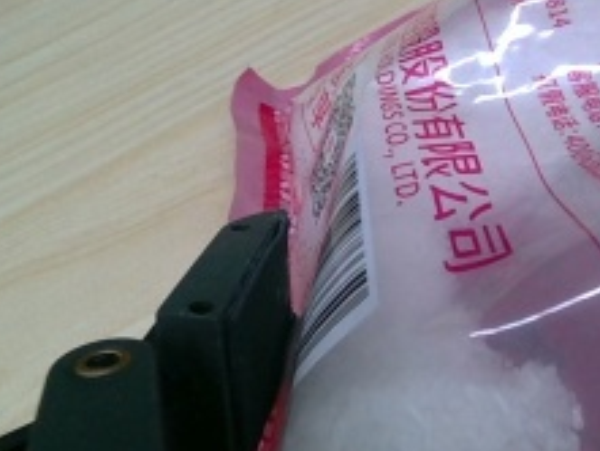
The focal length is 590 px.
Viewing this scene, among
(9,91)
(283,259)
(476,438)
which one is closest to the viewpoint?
(476,438)

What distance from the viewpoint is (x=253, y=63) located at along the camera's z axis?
19.5 centimetres

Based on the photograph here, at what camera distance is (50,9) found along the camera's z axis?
0.25 meters

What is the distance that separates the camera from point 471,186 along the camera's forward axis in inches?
3.46

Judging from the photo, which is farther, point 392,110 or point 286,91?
point 286,91

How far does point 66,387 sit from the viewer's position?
7.0 centimetres

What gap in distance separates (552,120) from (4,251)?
0.523ft

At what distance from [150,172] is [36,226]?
0.04 metres

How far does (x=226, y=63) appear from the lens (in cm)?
20.0

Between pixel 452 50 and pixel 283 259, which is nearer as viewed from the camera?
pixel 283 259

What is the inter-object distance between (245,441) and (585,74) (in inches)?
3.43

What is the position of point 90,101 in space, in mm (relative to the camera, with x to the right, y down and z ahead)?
(-68, -41, 213)

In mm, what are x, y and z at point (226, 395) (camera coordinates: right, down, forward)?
(-9, 21, 74)

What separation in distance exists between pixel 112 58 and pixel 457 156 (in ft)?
0.54

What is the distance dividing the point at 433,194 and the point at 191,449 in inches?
1.93

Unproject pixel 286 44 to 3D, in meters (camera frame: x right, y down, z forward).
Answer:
(-0.003, -0.058, 0.195)

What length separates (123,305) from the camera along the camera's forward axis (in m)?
0.16

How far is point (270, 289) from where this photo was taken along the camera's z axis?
0.284 feet

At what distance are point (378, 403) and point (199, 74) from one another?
0.15 m

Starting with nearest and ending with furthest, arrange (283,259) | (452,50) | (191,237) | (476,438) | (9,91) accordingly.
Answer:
(476,438) → (283,259) → (452,50) → (191,237) → (9,91)

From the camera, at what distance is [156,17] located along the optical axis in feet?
0.75

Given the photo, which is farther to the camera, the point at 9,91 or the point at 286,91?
the point at 9,91

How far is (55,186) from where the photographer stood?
19.6 centimetres
